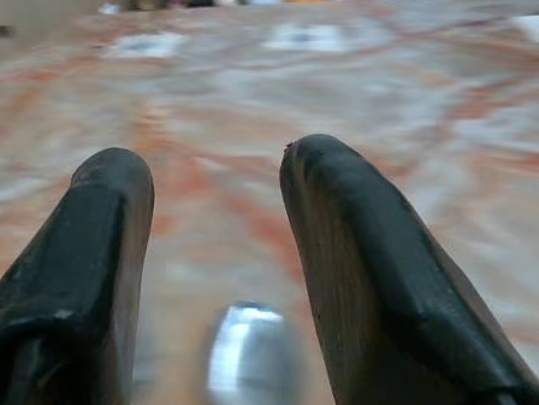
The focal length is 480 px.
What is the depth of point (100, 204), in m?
0.070
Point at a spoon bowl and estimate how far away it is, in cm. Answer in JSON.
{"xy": [250, 370], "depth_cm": 18.6}
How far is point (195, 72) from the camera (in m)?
0.506
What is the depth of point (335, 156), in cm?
8.3
